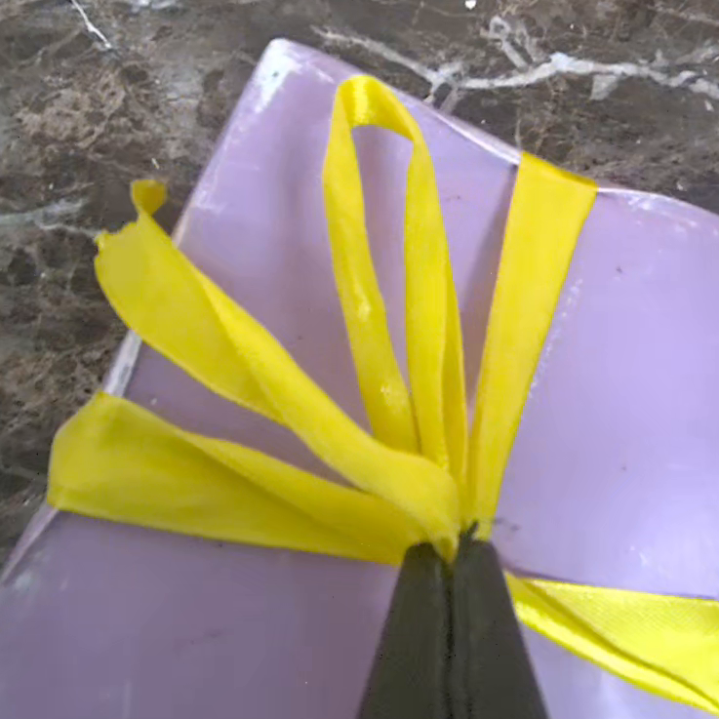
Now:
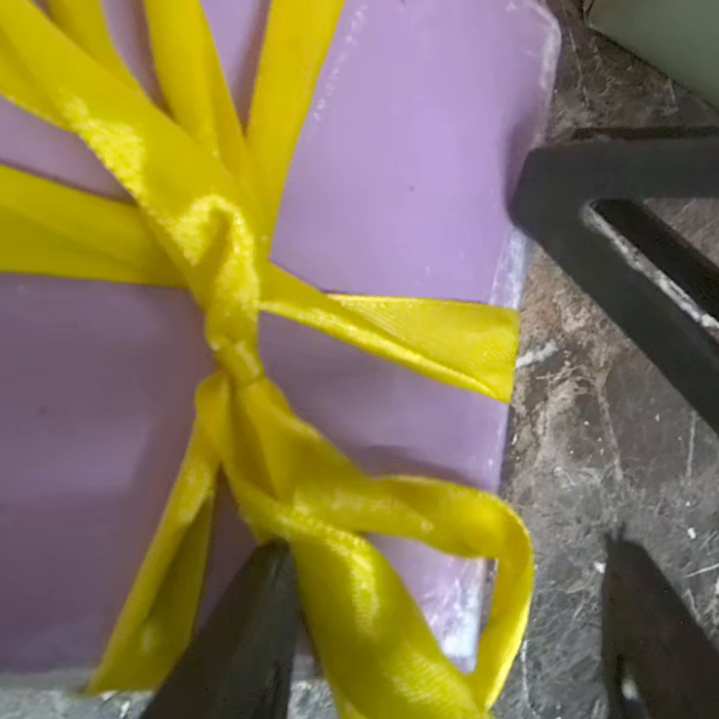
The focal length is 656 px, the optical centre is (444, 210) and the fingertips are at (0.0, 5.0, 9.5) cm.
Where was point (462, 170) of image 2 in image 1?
[694, 443]
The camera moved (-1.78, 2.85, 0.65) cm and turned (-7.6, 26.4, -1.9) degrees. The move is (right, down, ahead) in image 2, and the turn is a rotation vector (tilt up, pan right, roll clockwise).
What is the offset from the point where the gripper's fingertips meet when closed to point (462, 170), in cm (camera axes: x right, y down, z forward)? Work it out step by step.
In image 1: (694, 443)
Lens distortion: small, but non-square pixels can throw off triangulation
Depth by eye ≈ 13.1 cm
Right of the camera = (x - centre x) * depth / focal length = (462 - 444) * 13.1 / 656 = 0.4 cm
Down from the camera = (y - centre y) * depth / focal length = (170 - 210) * 13.1 / 656 = -0.8 cm
Offset = (right, down, depth) - fingertips = (0.4, -0.8, 13.1) - (0.0, 5.0, 9.5) = (0.4, -5.8, 3.6) cm
Between the fingers? no
